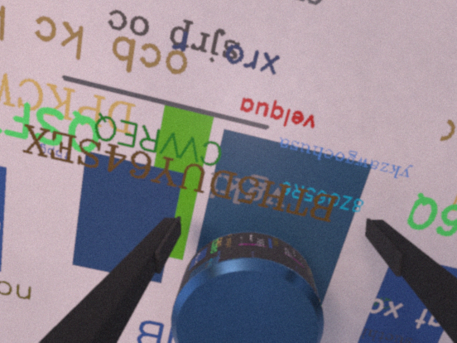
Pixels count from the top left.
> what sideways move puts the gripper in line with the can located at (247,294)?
1.3 centimetres to the left
